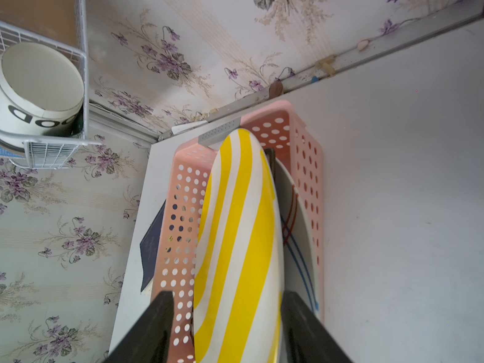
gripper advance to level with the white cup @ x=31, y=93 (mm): 135
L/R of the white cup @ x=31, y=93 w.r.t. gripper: left
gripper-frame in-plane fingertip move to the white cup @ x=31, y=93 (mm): left by 173, up by 73
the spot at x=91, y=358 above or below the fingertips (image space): below
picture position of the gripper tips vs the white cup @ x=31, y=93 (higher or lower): lower
